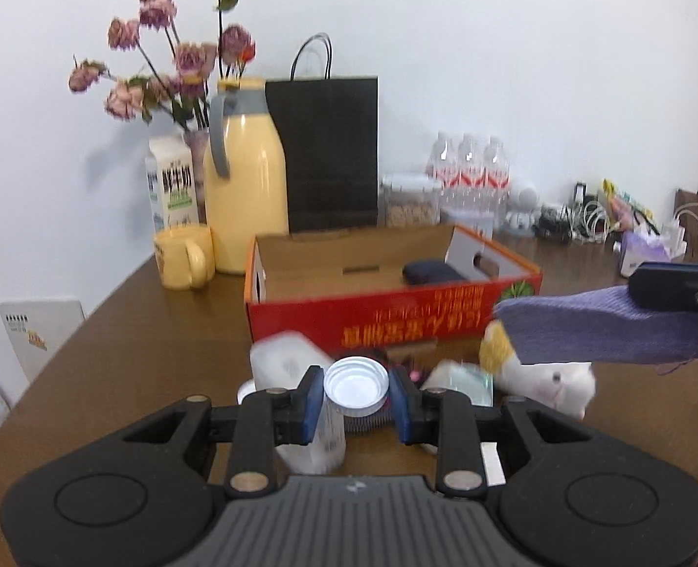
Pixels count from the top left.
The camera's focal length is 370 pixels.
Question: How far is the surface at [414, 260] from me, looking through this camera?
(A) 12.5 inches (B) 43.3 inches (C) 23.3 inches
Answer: C

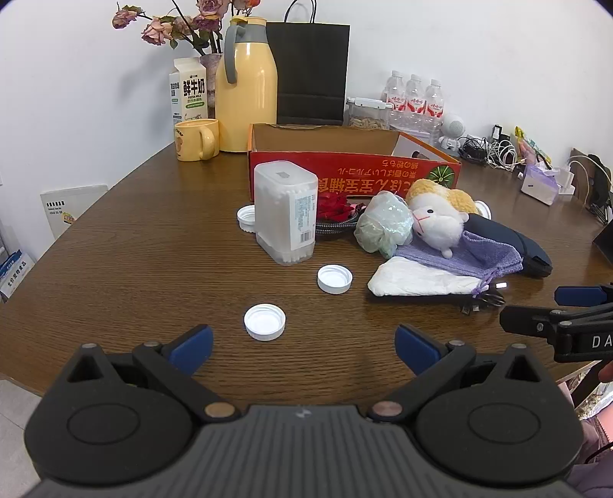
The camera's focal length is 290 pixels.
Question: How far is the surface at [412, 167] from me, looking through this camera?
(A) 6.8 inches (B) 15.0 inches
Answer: B

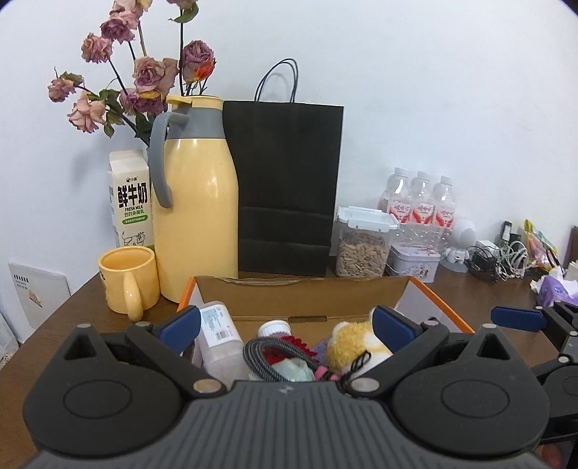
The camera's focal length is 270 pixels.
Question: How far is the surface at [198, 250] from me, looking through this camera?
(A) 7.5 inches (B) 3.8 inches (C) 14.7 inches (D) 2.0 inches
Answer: C

